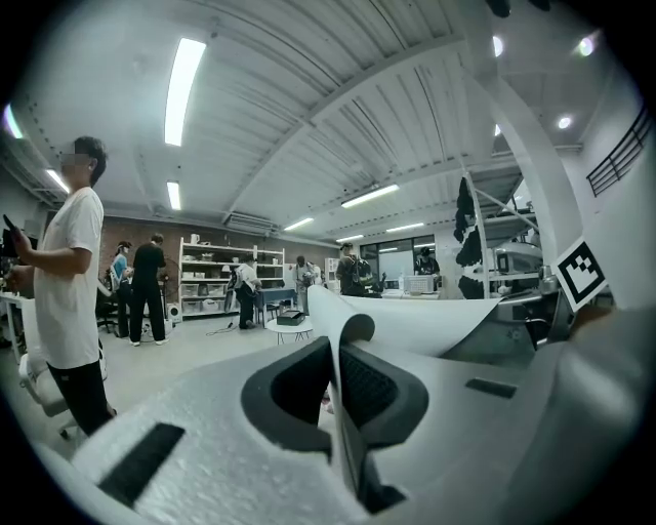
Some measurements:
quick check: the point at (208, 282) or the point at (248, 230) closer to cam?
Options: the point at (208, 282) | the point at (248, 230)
the point at (208, 282)
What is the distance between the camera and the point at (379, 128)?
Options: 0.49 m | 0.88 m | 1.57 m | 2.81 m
1.57 m
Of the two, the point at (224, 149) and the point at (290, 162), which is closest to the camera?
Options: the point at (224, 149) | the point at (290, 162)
the point at (224, 149)
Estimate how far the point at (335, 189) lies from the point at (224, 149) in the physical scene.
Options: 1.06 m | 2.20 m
2.20 m
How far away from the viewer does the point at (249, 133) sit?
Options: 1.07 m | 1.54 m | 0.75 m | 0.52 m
1.54 m
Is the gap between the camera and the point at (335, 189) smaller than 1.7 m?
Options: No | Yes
No
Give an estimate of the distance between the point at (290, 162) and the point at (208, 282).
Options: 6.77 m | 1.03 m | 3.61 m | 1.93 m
3.61 m
